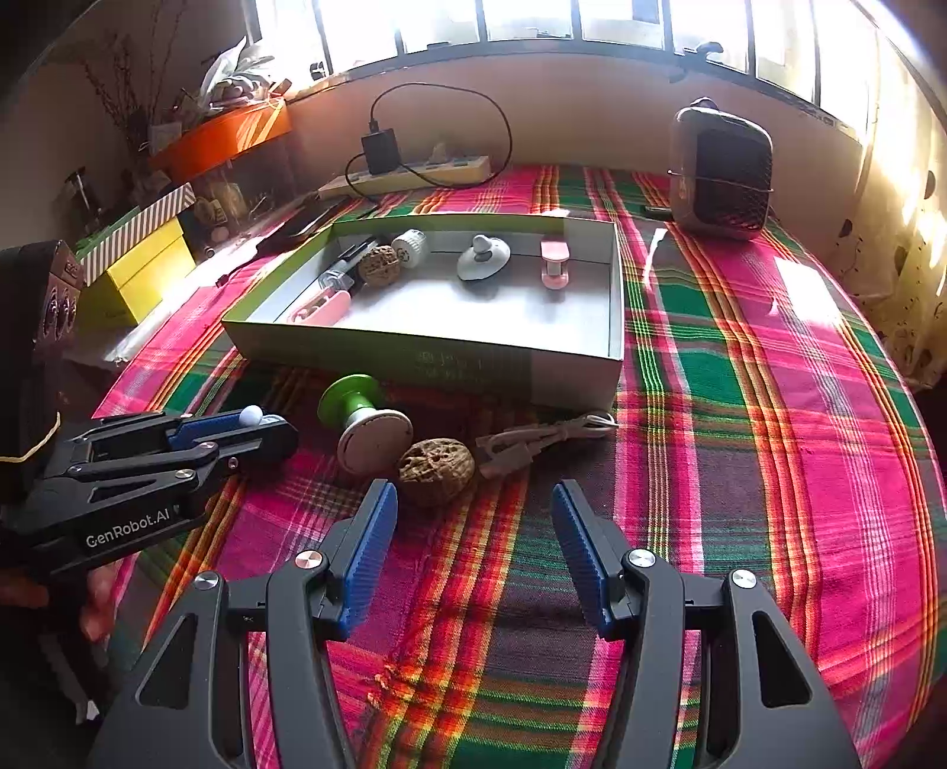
Suppose a cable pulls the brown wrinkled walnut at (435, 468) and the pink clip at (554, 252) toward the lens at the same speed. Does the pink clip arrive first?
=> No
After mirroring the image top-to-bottom, is the woven pink-green plaid cloth at (770, 447) on the right or left side?
=> Right
